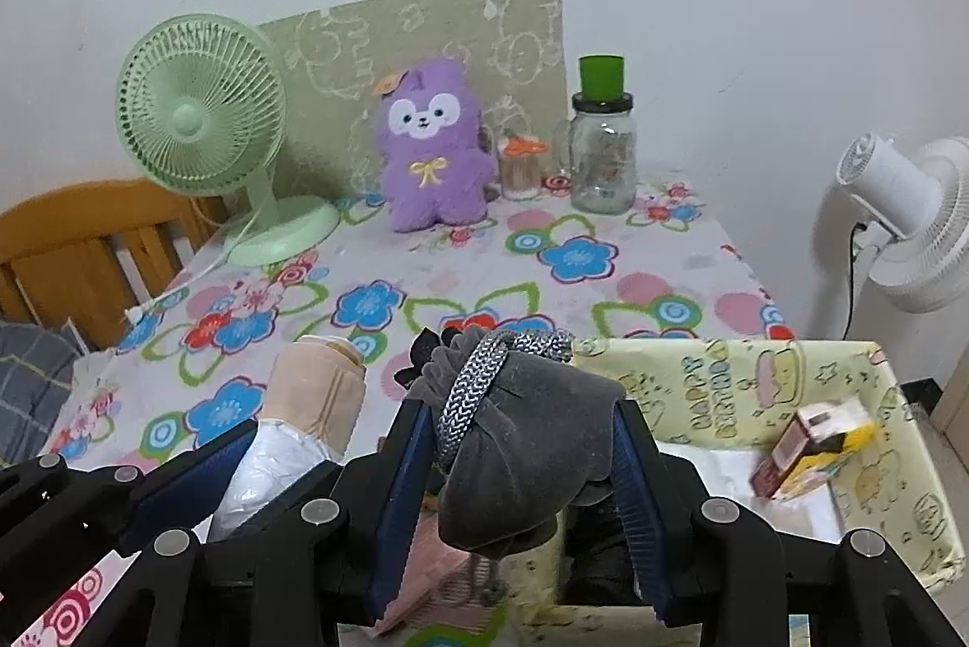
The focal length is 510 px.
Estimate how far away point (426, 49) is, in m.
0.62
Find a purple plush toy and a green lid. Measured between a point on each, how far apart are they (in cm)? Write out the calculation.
Purple plush toy: at (433, 159), depth: about 58.0 cm
Green lid: at (603, 79), depth: about 52.5 cm
Difference in the image plane: about 20.9 cm
Depth difference = 58.0 - 52.5 = 5.5 cm
Distance = sqrt(difference in the image plane^2 + depth difference^2) = sqrt(20.9^2 + 5.5^2) = 21.6 cm
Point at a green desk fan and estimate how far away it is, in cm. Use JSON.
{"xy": [211, 126], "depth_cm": 44.4}
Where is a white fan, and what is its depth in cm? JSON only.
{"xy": [927, 217], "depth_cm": 54.4}
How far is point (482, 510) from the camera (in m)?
0.11
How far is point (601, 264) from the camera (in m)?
0.51
